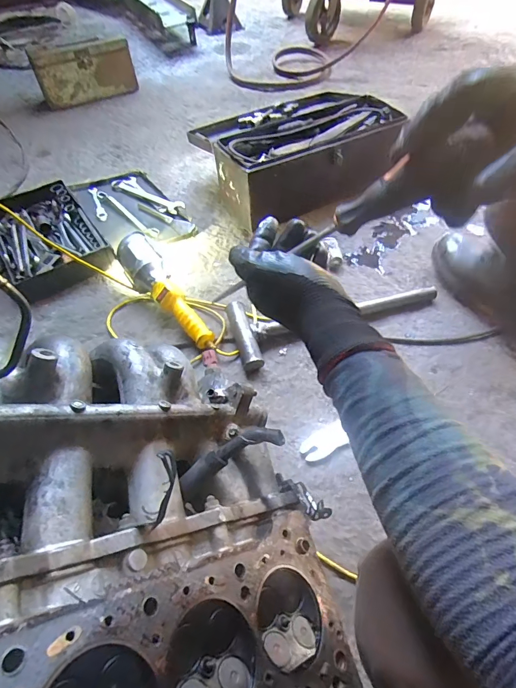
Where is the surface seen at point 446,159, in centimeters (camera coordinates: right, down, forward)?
(12.0, -11.8, 25.1)

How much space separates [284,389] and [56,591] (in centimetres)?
43.6

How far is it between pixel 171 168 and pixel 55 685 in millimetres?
1135

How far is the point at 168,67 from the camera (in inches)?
62.64

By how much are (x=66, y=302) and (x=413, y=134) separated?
0.721 meters

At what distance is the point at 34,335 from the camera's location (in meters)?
0.745

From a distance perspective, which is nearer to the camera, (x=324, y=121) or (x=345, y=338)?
(x=345, y=338)

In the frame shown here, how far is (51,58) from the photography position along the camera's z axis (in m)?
1.283

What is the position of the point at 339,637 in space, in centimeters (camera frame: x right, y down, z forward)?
(7.5, 27.0, 36.2)

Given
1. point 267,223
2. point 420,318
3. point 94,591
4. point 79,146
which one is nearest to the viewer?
point 94,591

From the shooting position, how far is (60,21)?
192.3 centimetres

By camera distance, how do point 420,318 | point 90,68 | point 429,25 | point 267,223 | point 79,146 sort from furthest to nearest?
1. point 429,25
2. point 90,68
3. point 79,146
4. point 420,318
5. point 267,223

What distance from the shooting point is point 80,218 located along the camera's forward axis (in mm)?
886

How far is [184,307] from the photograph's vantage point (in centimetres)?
71.1

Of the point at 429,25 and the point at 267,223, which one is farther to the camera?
the point at 429,25

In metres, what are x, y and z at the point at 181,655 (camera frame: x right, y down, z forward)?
(-0.059, 0.241, 0.305)

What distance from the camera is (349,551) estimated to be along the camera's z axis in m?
0.502

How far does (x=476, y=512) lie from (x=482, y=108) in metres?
0.230

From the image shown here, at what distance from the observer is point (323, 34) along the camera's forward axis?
1.748 meters

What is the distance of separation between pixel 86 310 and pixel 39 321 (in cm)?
9.0

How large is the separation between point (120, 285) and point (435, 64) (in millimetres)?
1602

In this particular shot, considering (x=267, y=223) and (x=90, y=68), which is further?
(x=90, y=68)

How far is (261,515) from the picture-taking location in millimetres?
399
